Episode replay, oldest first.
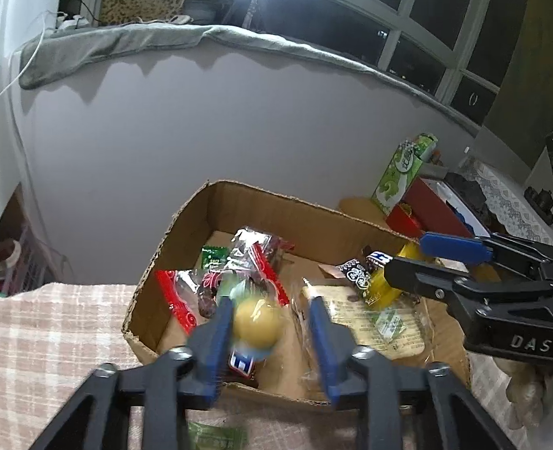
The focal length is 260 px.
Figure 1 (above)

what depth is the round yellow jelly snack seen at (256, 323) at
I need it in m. 0.118
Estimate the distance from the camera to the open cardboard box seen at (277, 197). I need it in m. 0.243
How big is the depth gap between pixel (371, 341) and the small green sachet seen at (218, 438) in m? 0.049
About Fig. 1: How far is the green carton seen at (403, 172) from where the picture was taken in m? 0.773
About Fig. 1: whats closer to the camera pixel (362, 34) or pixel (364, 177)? pixel (364, 177)
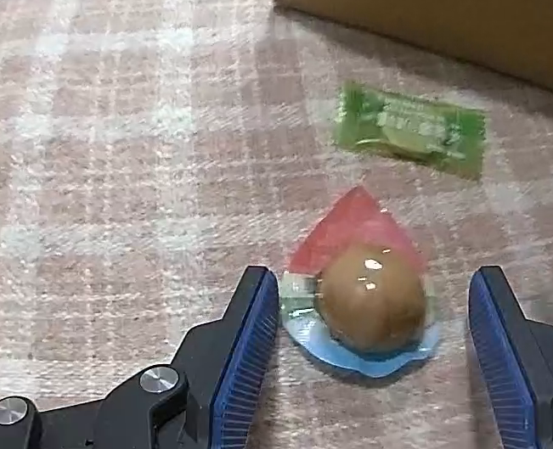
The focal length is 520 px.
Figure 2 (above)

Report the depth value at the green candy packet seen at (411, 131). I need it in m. 0.154
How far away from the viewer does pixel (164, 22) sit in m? 0.179
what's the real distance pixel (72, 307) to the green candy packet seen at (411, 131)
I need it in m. 0.111
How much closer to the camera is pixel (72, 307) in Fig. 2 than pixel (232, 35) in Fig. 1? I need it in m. 0.278
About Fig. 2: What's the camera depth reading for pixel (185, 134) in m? 0.157
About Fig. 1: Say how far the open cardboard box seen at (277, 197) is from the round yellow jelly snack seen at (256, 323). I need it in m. 0.146
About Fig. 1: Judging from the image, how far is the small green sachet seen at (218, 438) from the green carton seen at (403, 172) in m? 0.853
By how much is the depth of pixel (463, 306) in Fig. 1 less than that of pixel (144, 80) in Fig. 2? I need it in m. 0.078
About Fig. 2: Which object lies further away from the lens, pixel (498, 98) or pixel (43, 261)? pixel (498, 98)
